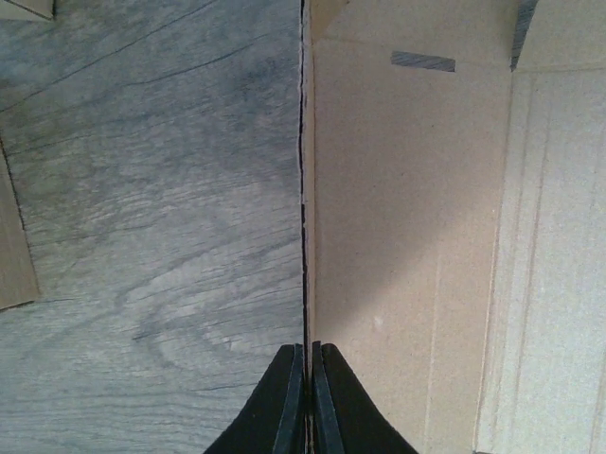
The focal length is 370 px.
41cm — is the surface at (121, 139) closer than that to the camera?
yes
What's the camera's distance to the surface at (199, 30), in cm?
I'd estimate 21.6cm.
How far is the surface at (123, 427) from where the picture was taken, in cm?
The camera is 26.9cm from the surface at (123, 427).
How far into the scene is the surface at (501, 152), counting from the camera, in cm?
15.9cm.
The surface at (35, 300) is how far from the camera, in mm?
Close to 286mm.
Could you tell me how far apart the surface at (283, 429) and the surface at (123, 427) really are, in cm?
Best guess: 27.5cm.
